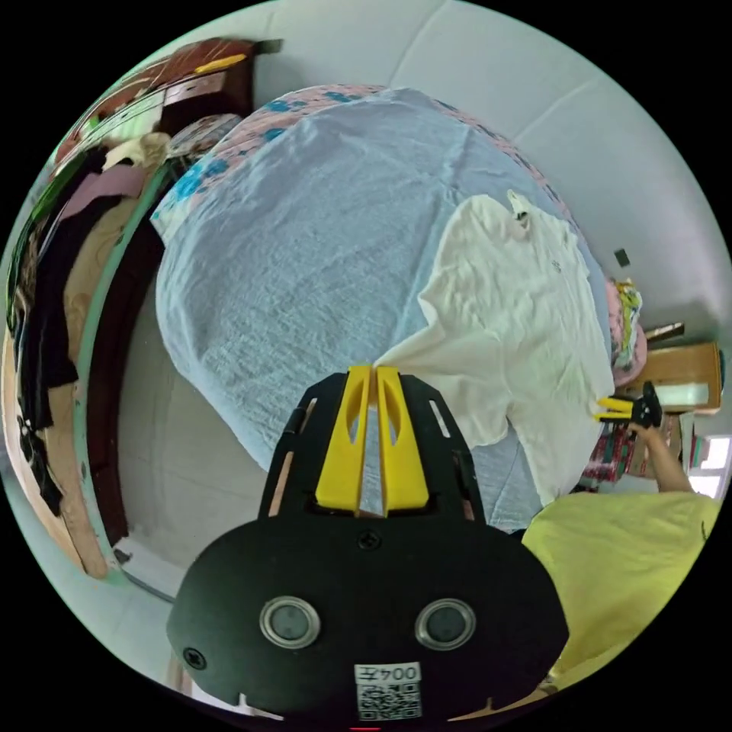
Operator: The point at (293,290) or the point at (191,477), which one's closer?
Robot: The point at (293,290)
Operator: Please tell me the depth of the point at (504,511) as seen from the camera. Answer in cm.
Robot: Around 36.3 cm
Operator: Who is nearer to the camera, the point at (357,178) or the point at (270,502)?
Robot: The point at (270,502)
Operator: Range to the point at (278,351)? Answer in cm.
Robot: Around 26.1 cm
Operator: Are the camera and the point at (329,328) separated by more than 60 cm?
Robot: No
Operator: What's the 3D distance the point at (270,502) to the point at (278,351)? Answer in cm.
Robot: Around 23.1 cm
